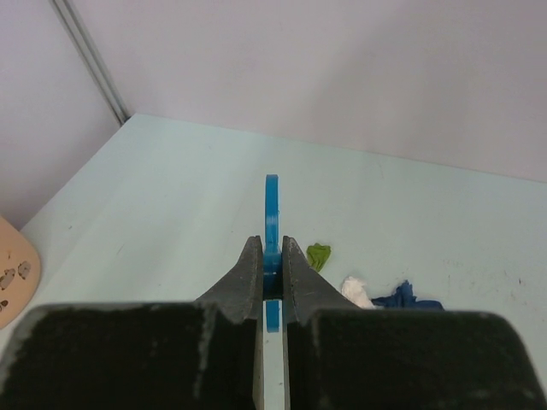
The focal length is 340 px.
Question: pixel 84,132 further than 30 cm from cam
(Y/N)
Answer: Y

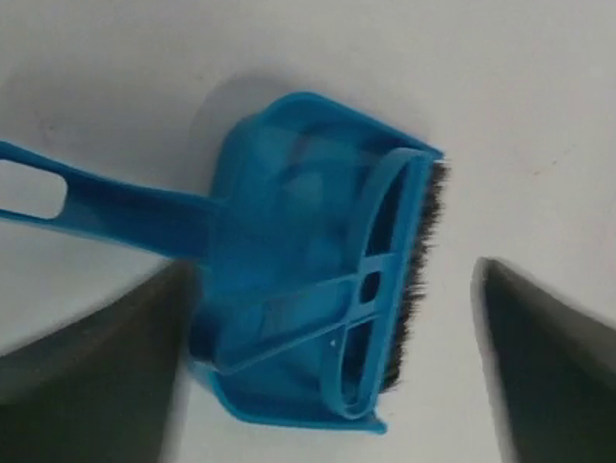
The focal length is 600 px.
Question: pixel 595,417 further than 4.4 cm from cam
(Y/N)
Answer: Y

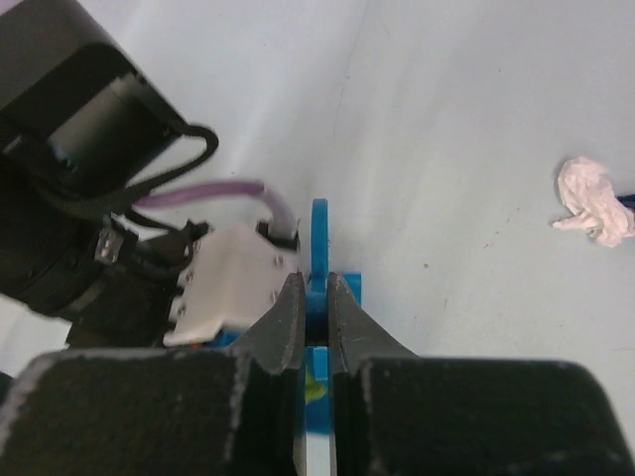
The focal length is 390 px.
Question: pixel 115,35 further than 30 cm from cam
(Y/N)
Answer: Y

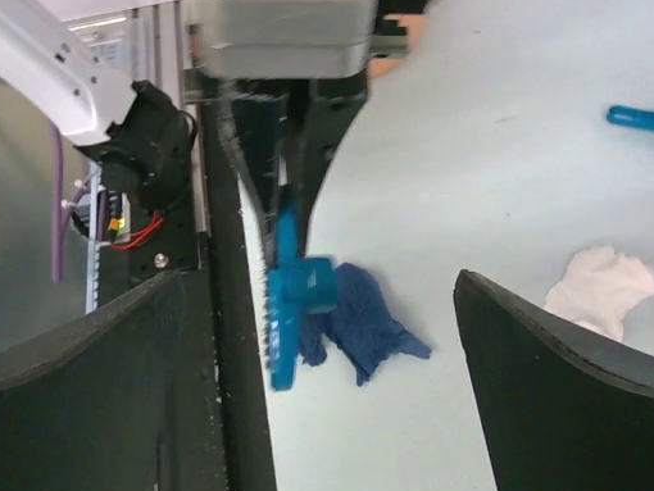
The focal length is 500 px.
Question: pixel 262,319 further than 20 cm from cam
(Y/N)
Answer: Y

